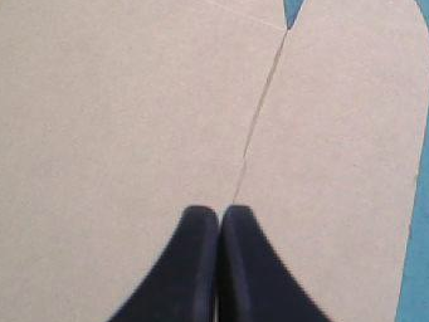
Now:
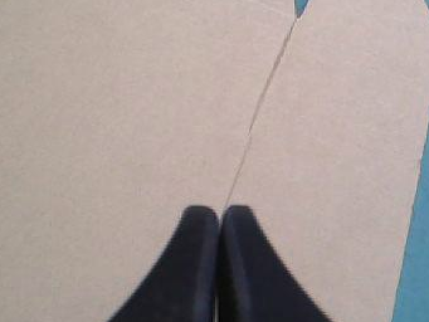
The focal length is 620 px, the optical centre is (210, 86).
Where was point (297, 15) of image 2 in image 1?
[288, 27]
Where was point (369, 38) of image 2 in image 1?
[361, 47]
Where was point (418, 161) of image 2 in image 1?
[414, 178]
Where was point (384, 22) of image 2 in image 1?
[376, 28]
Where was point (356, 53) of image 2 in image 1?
[349, 64]
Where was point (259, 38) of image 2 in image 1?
[250, 52]
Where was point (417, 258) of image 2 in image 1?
[415, 281]
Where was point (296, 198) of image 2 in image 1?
[293, 223]
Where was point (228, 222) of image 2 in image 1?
on the gripper
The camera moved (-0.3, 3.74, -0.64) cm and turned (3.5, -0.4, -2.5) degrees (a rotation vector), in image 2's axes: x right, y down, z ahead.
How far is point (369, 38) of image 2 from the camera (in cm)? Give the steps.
Match in image 1: (361, 47)
Lens distortion: small
Without the rotation = (361, 47) rotated by (-3.5, 0.4, 2.5) degrees = (366, 92)
Disparity in y = 92 − 38 = 54 px
Pixels from centre = 92 − 86 = 6 px
Depth = (focal length × move down − pixels from centre × move ahead) / disparity = (620 × 3.74 − 6 × (-0.64)) / 54 = (2318.8 − (-3.84)) / 54 = 2322.64 / 54 = 43.0 cm
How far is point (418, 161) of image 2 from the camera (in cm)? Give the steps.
Match in image 1: (414, 178)
Lens distortion: small
Without the rotation = (414, 178) rotated by (-3.5, 0.4, 2.5) degrees = (416, 226)
Disparity in y = 226 − 161 = 65 px
Pixels from centre = 226 − 86 = 140 px
Depth = (focal length × move down − pixels from centre × move ahead) / disparity = (620 × 3.74 − 140 × (-0.64)) / 65 = (2318.8 − (-89.6)) / 65 = 2408.4 / 65 = 37.1 cm
